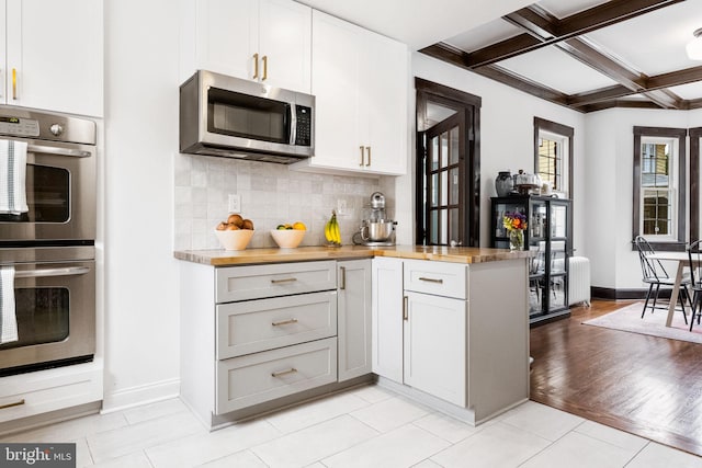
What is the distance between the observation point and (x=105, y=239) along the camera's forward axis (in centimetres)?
228

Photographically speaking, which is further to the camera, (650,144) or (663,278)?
(650,144)

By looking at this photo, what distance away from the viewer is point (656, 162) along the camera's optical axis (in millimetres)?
6043

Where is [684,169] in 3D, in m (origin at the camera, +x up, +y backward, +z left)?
(0.87, -5.91, -4.51)

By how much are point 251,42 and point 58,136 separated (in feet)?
3.63

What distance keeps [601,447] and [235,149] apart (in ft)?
7.62

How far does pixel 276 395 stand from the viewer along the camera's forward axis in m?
2.26

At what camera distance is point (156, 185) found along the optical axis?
244cm

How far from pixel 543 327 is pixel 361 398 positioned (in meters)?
2.64

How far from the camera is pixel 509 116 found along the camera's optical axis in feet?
15.4

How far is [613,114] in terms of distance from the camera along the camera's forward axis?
5.86 m

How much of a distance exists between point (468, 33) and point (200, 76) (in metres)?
2.44

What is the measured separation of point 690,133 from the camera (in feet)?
19.4

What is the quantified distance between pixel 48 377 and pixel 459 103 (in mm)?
3710

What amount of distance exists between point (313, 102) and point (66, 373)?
195cm

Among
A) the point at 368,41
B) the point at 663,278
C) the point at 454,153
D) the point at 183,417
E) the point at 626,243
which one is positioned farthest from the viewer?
the point at 626,243

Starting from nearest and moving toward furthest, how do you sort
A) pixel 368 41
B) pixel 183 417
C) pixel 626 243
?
pixel 183 417 < pixel 368 41 < pixel 626 243

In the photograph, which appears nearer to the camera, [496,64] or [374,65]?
[374,65]

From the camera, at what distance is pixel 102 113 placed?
2.22 metres

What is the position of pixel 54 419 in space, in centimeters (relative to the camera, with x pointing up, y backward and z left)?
(-91, -214, 145)

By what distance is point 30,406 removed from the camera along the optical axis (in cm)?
203

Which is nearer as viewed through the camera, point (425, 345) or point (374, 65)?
point (425, 345)

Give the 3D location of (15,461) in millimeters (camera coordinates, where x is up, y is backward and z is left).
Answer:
(-934, -1791, 1371)
